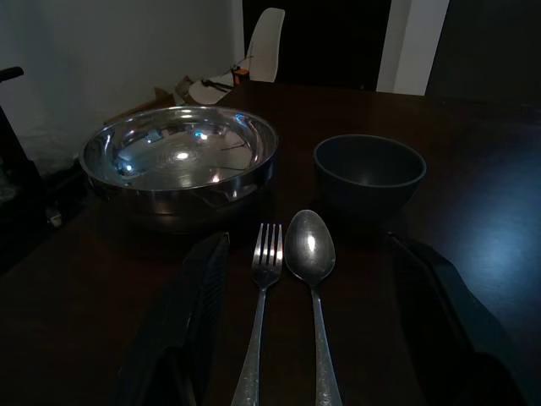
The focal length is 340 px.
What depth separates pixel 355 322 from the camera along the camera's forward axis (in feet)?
0.686

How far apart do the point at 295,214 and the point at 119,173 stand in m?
0.162

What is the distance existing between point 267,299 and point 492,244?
0.194 meters

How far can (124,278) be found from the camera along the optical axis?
24.0cm

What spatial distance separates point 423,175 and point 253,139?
15.6 centimetres

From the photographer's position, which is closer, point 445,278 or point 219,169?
point 445,278

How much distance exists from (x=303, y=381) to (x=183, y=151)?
0.244 m

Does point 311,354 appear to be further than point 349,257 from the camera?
No

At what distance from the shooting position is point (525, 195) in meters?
0.343

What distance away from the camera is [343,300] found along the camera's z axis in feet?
0.737

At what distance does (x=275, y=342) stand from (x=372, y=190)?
122 millimetres

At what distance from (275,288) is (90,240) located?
0.517 ft

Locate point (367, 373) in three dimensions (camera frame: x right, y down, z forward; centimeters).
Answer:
(5.1, 9.2, 17.9)

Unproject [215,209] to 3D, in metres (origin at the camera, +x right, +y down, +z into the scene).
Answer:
(-0.040, 0.008, 0.249)

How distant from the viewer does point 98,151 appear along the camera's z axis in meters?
0.299

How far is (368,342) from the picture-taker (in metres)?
0.196

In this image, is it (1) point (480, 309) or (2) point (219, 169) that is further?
(2) point (219, 169)

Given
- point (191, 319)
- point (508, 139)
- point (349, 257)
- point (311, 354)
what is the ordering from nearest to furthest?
point (191, 319), point (311, 354), point (349, 257), point (508, 139)

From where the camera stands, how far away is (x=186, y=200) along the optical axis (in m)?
0.237

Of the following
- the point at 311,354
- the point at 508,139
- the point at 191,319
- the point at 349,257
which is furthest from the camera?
the point at 508,139

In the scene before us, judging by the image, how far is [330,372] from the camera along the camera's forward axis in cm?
17.9

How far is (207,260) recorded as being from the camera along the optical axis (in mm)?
86

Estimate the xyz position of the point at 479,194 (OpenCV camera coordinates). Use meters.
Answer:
(0.212, -0.005, 0.345)
